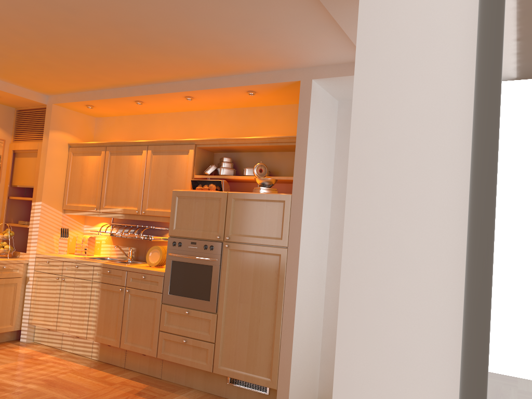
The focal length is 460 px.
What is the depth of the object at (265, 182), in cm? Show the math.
Edges: (254, 177), (277, 180)
Physical size ≈ 19.3 cm
Size in the image = √((277 - 254)² + (180 - 177)²) = 23 px
Distance = focal length × physical size / size in the image = 460 × 19.3 / 23 = 386.0 cm
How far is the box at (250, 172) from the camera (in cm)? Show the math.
Edges: (243, 171), (270, 172)
Physical size ≈ 24.7 cm
Size in the image = √((270 - 243)² + (172 - 171)²) = 27 px
Distance = focal length × physical size / size in the image = 460 × 24.7 / 27 = 420.8 cm
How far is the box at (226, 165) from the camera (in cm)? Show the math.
Edges: (217, 164), (233, 165)
Physical size ≈ 15.1 cm
Size in the image = √((233 - 217)² + (165 - 164)²) = 16 px
Distance = focal length × physical size / size in the image = 460 × 15.1 / 16 = 434.1 cm
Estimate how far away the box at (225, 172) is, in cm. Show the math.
Edges: (215, 170), (236, 171)
Physical size ≈ 19.7 cm
Size in the image = √((236 - 215)² + (171 - 170)²) = 21 px
Distance = focal length × physical size / size in the image = 460 × 19.7 / 21 = 431.5 cm
